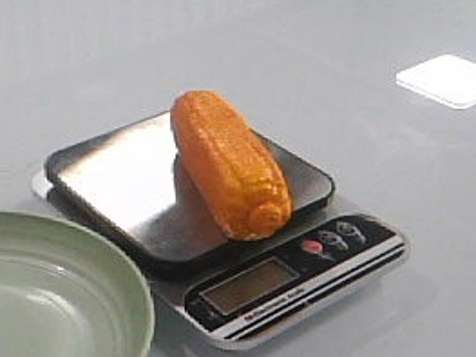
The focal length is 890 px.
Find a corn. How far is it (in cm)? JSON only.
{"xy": [241, 185], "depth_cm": 46.4}
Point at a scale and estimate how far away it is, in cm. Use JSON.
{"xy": [122, 182], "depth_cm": 53.3}
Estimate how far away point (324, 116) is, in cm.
67.9
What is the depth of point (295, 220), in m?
0.515
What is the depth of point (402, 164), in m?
0.623
